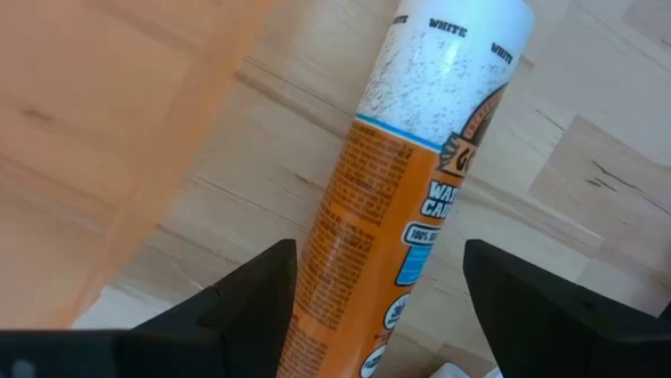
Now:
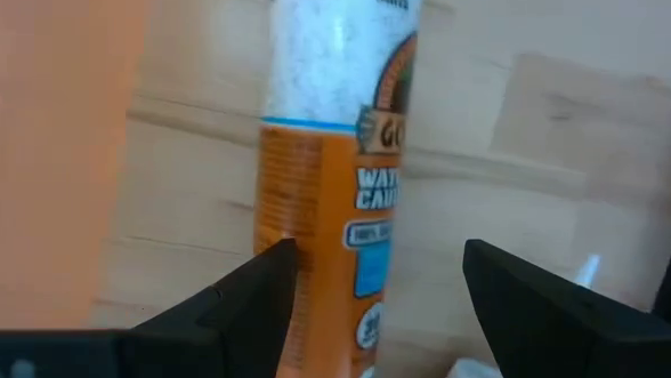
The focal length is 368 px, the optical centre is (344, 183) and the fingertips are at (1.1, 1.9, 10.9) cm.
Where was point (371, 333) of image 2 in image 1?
[395, 317]
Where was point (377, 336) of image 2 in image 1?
[396, 322]
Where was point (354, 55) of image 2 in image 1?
[459, 90]
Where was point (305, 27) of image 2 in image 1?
[426, 55]
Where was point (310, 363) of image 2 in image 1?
[343, 329]
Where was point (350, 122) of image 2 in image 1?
[439, 143]
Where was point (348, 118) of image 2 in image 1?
[438, 138]
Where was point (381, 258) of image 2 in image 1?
[423, 258]
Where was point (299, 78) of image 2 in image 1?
[408, 94]
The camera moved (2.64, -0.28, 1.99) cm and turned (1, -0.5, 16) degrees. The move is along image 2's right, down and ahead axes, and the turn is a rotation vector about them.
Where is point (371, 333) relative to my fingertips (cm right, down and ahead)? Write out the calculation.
In image 1: (395, 317)
Lens distortion: small
With the camera's turn undone = (395, 317) rotated by (-1, 0.5, -16) degrees = (435, 305)
Disparity in x = 435 − 371 = 64 px
Pixels from centre = 435 − 344 = 91 px
Depth = (focal length × move right − pixels from centre × move ahead) ÷ disparity = (368 × 2.64 − 91 × 1.99) ÷ 64 = (971.52 − 181.09) ÷ 64 = 790.43 ÷ 64 = 12.4 cm
Right of the camera = (x − centre x) × depth ÷ focal length = (371 − 344) × 12.4 ÷ 368 = 0.9 cm
Down from the camera = (y − centre y) × depth ÷ focal length = (333 − 183) × 12.4 ÷ 368 = 5.1 cm
From the fingertips = (right, down, depth) − fingertips = (0.9, 5.1, 12.4) − (1.1, 1.9, 10.9) = (-0.2, 3.2, 1.5) cm
Between the fingers? no
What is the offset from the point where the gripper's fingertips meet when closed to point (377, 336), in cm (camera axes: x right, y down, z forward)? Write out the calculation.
In image 1: (396, 322)
Lens distortion: small
With the camera's turn undone = (396, 322) rotated by (-1, 0.5, -16) degrees = (437, 309)
Disparity in x = 437 − 377 = 60 px
Pixels from centre = 437 − 344 = 93 px
Depth = (focal length × move right − pixels from centre × move ahead) ÷ disparity = (368 × 2.64 − 93 × 1.99) ÷ 60 = (971.52 − 185.07) ÷ 60 = 786.45 ÷ 60 = 13.1 cm
Right of the camera = (x − centre x) × depth ÷ focal length = (377 − 344) × 13.1 ÷ 368 = 1.2 cm
Down from the camera = (y − centre y) × depth ÷ focal length = (336 − 183) × 13.1 ÷ 368 = 5.4 cm
From the fingertips = (right, down, depth) − fingertips = (1.2, 5.4, 13.1) − (1.1, 1.9, 10.9) = (0.1, 3.5, 2.2) cm
Between the fingers? no
